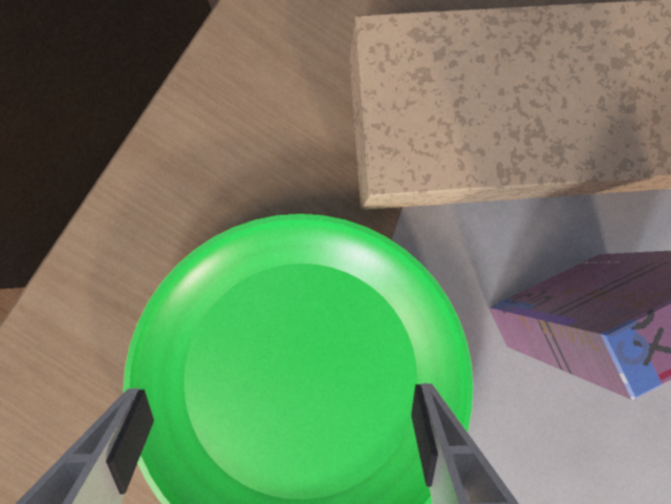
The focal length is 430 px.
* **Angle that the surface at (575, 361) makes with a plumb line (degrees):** 0
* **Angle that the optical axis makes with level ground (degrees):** 87
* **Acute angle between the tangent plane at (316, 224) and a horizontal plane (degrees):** 48
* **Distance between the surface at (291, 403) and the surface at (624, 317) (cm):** 14
